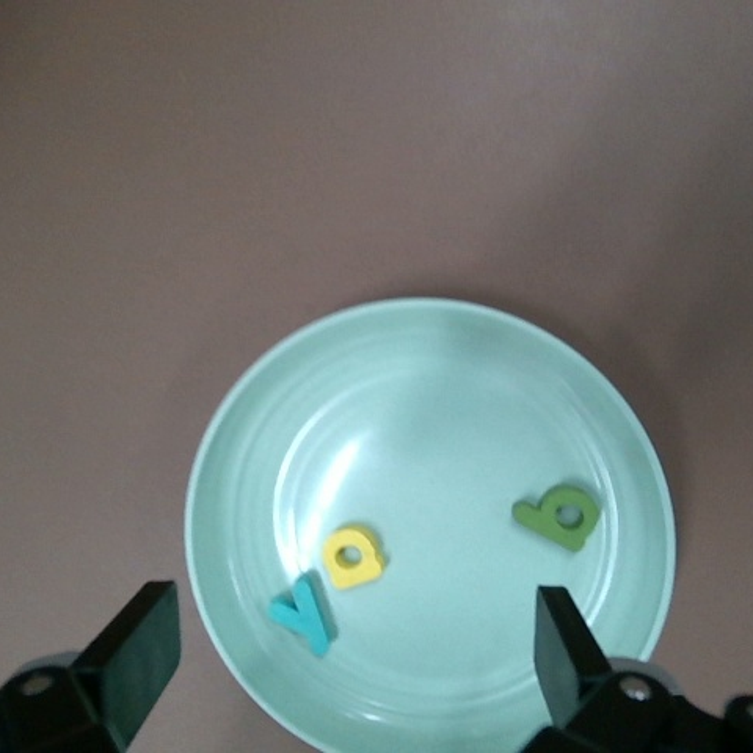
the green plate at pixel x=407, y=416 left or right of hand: right
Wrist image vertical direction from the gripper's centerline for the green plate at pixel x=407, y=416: up
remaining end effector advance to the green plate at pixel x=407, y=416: 4.0 inches
